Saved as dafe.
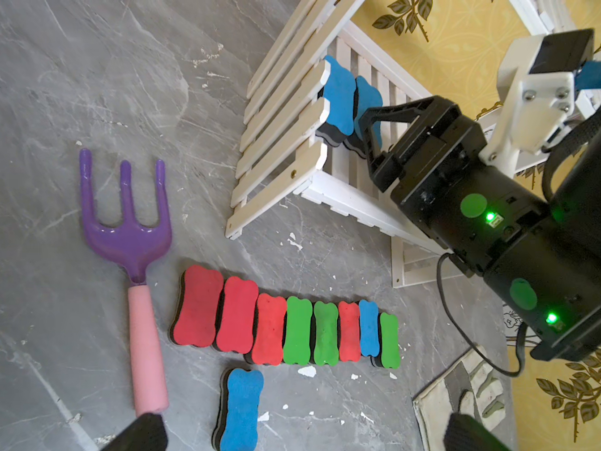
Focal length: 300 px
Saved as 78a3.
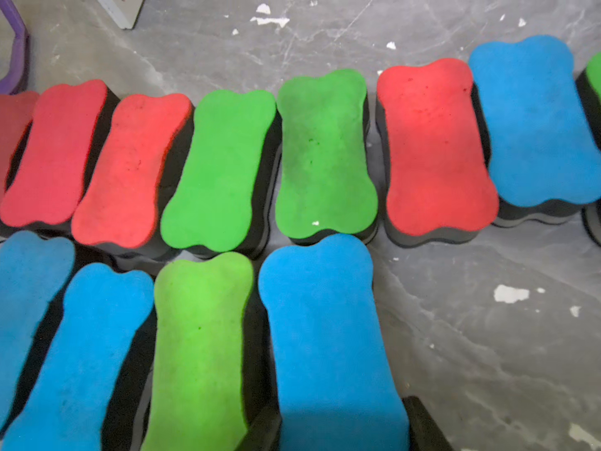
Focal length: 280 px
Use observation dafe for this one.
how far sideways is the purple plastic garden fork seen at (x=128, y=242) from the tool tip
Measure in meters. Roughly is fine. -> Left 0.16 m
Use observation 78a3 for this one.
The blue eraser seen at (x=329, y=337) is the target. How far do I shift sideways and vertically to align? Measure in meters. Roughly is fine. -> Left 0.00 m; up 0.03 m
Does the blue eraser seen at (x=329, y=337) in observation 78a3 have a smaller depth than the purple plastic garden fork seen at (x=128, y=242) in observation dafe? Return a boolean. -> True
